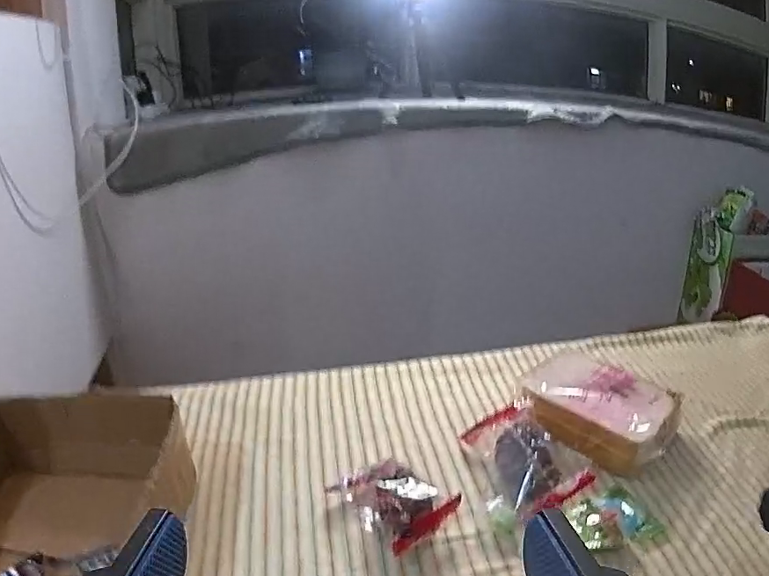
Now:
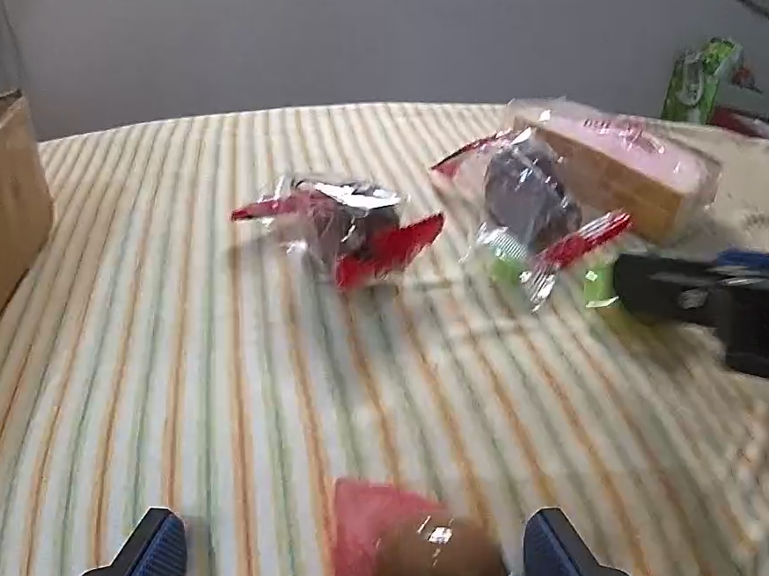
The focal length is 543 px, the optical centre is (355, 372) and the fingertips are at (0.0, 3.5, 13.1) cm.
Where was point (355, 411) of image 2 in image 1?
out of view
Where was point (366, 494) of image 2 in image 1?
out of view
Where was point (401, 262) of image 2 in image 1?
[433, 530]
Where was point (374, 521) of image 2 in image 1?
out of view
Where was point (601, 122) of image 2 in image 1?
[588, 379]
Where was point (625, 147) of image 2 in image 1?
[602, 402]
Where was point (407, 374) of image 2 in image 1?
out of view
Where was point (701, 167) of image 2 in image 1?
[663, 408]
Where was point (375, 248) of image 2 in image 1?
[416, 527]
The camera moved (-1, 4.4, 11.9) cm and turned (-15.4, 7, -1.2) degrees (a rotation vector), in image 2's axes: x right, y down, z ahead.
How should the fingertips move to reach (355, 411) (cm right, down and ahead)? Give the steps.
Same point in image 1: out of view, so can't triangulate
Depth by eye ≈ 14.7 cm
Right of the camera = (x − centre x) × depth / focal length = (355 − 355) × 14.7 / 543 = 0.0 cm
Down from the camera = (y − centre y) × depth / focal length = (411 − 372) × 14.7 / 543 = 1.1 cm
From the fingertips = (right, down, depth) − fingertips = (0.0, 1.1, 14.7) − (0.0, 3.5, 13.1) = (0.0, -2.4, 1.6) cm
Would closing now pinch that exact spot? no
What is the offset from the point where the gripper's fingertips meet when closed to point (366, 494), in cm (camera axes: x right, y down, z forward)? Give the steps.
Same point in image 1: out of view, so can't triangulate
Depth by eye ≈ 11.8 cm
Right of the camera = (x − centre x) × depth / focal length = (366 − 355) × 11.8 / 543 = 0.2 cm
Down from the camera = (y − centre y) × depth / focal length = (494 − 372) × 11.8 / 543 = 2.7 cm
From the fingertips = (right, down, depth) − fingertips = (0.2, 2.7, 11.8) − (0.0, 3.5, 13.1) = (0.2, -0.8, -1.3) cm
Would closing now pinch that exact spot? maybe
